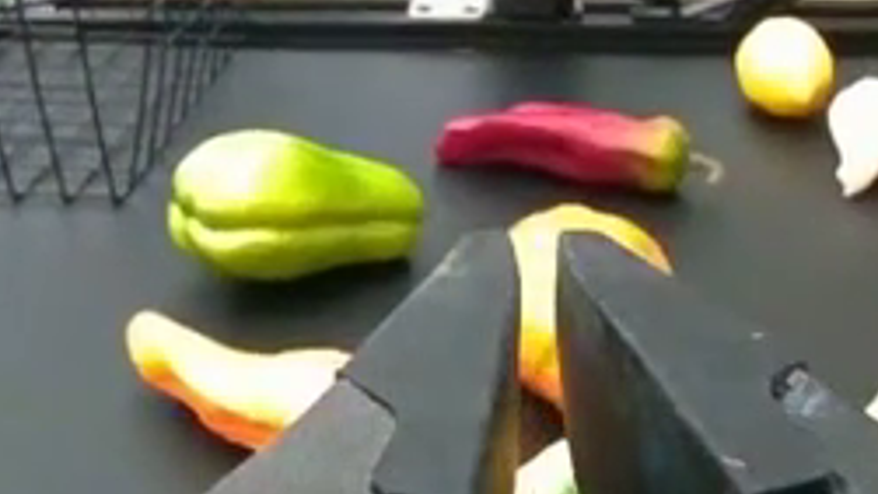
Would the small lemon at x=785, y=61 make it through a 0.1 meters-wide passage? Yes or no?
Yes

